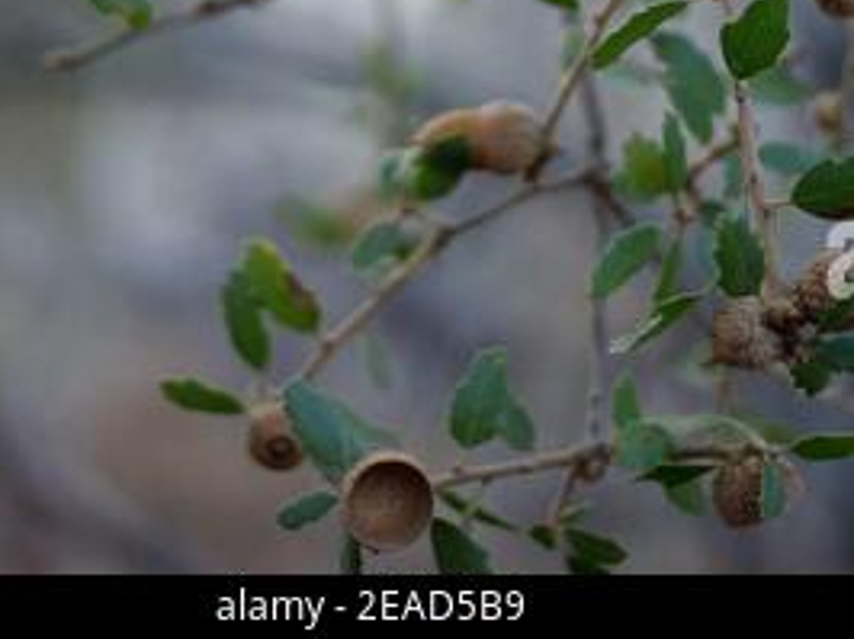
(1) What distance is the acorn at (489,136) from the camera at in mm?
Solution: 634 millimeters
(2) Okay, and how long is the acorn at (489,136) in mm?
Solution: 25 millimeters
